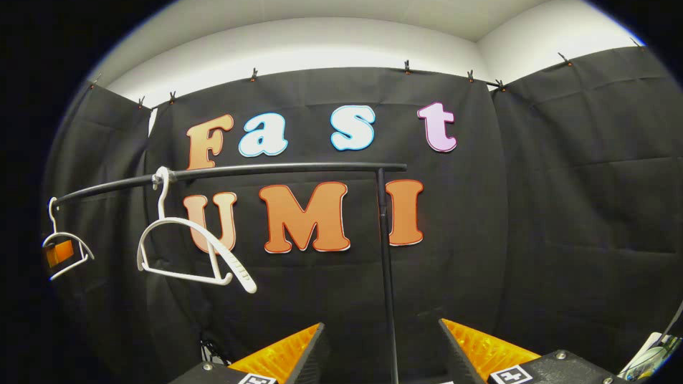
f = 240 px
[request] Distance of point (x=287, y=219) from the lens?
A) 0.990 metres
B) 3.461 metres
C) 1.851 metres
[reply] A)
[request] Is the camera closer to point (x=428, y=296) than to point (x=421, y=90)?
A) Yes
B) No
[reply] A)
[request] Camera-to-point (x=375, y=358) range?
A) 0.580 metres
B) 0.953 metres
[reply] B)
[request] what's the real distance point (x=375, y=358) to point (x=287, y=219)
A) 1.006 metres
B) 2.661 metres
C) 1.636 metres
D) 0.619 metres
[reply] A)
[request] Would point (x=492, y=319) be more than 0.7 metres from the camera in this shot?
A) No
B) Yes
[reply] B)
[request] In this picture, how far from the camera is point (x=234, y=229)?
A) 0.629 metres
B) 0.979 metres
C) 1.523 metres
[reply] B)
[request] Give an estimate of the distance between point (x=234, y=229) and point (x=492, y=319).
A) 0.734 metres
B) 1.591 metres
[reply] B)
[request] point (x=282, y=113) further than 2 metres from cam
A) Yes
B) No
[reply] B)
